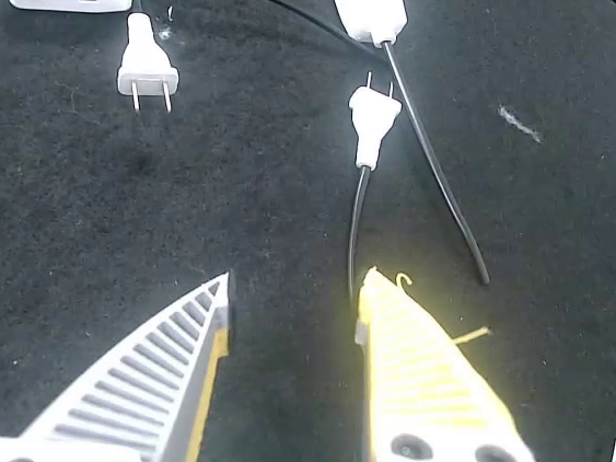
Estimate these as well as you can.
Tell me which of the spot at pixel [530, 189] and the spot at pixel [164, 273] sits nearer to the lens.
a) the spot at pixel [530, 189] b) the spot at pixel [164, 273]
Answer: b)
Find the difference in distance from the camera, the spot at pixel [362, 71] versus the spot at pixel [59, 369].
a) 94mm b) 48mm
Answer: a)
The spot at pixel [164, 273] is how far from the spot at pixel [362, 71]?
a) 316mm b) 144mm
Answer: b)
Tell me by how much the spot at pixel [411, 52] is farther from the camera than the spot at pixel [256, 162].
a) 129mm b) 562mm c) 62mm d) 269mm
Answer: c)
The spot at pixel [333, 74] to the spot at pixel [59, 369], how far?
a) 85mm b) 175mm c) 42mm d) 20mm
Answer: b)
camera to the spot at pixel [333, 74] distance pls
a) 123mm b) 244mm
Answer: b)
